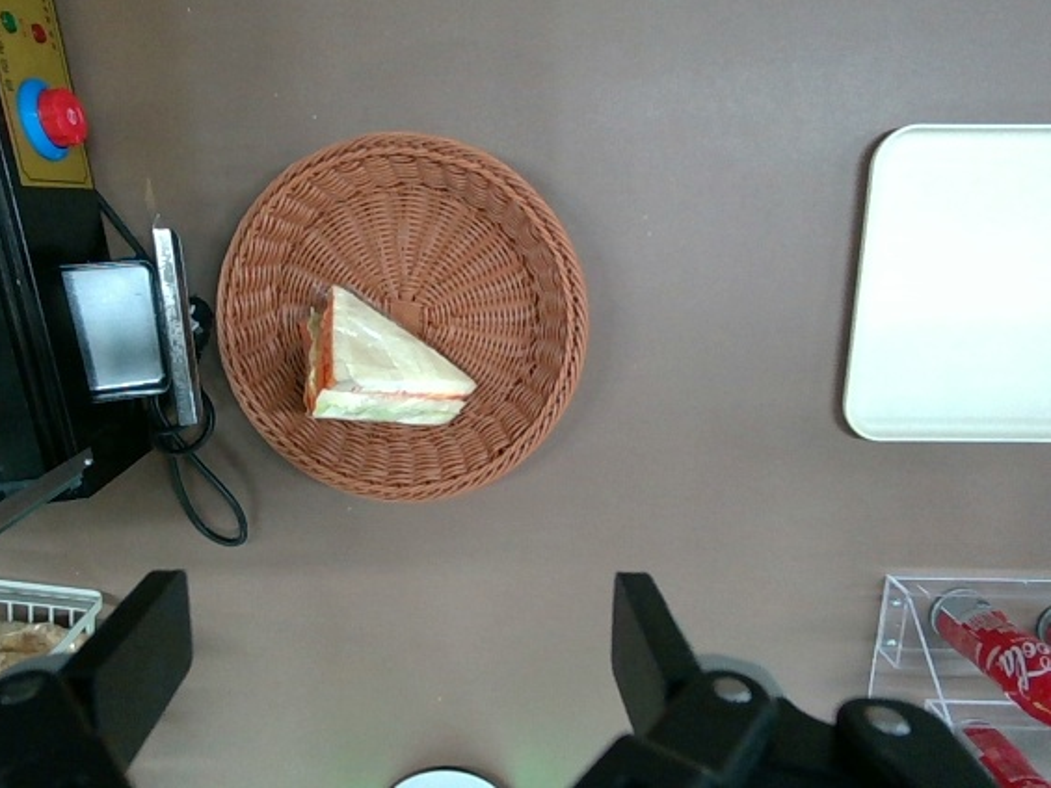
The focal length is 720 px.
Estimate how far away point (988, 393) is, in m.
0.621
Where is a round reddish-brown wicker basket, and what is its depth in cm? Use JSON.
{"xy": [458, 214], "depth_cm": 58.5}
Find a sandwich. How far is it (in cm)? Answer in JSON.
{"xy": [382, 372], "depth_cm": 52.8}
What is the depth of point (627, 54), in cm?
57.4
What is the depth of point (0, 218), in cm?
48.5
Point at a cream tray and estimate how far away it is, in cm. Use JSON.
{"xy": [958, 285], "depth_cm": 60.2}
